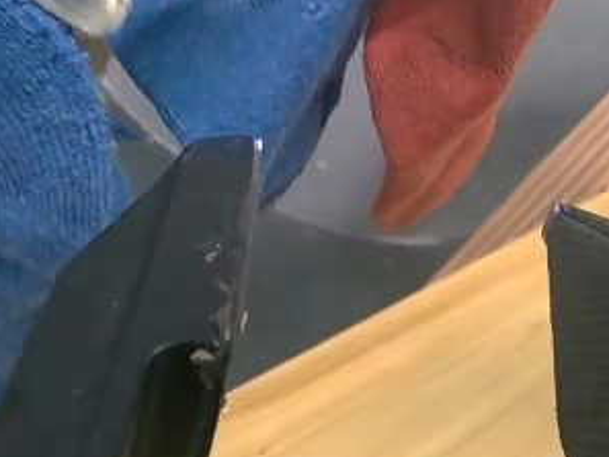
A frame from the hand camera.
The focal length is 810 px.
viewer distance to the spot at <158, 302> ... 7 centimetres
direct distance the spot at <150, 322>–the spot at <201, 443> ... 1 centimetre
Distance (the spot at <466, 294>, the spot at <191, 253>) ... 35 centimetres
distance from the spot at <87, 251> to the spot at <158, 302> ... 1 centimetre
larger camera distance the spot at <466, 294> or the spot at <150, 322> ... The spot at <466, 294>
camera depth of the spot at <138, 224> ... 8 centimetres
